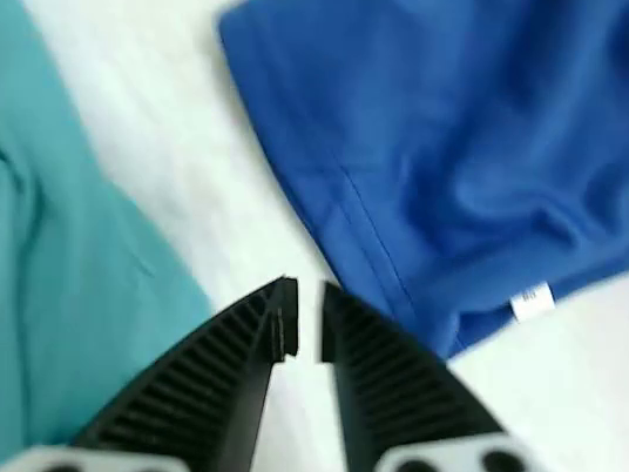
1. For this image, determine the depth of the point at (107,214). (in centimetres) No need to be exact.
18
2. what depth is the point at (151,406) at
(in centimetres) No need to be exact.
9
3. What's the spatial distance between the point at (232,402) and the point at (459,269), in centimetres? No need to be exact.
12
